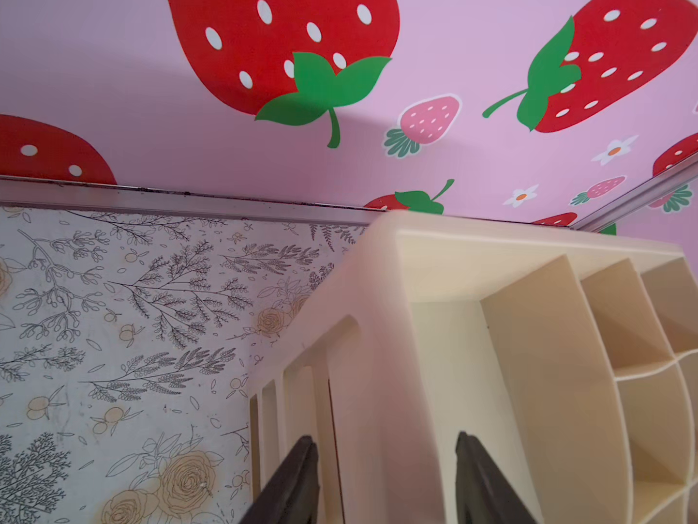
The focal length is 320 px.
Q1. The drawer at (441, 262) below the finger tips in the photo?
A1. no

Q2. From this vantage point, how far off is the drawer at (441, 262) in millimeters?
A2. 118 mm

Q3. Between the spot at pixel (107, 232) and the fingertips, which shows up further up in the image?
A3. the spot at pixel (107, 232)

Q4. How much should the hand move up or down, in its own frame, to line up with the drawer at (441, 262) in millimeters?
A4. up 35 mm

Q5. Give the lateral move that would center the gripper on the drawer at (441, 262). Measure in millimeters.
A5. right 18 mm

